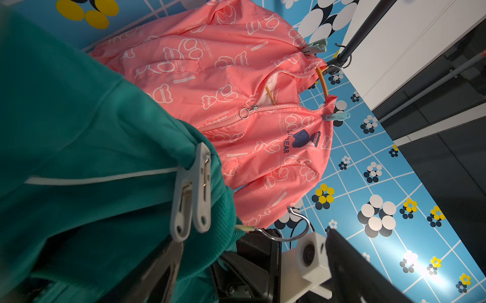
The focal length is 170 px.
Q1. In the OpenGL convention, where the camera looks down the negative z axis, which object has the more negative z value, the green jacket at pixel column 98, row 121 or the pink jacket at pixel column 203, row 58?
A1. the pink jacket

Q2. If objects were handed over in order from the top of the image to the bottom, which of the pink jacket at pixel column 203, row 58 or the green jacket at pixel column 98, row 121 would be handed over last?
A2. the green jacket

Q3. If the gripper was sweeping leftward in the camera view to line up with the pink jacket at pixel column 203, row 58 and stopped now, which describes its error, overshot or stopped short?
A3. stopped short

